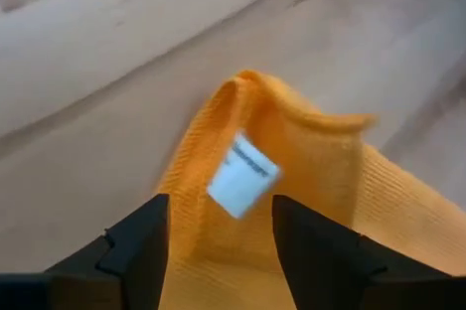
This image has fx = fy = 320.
Tell me how wide the white tag is. Reply in plain English. Something like 2.4 cm.
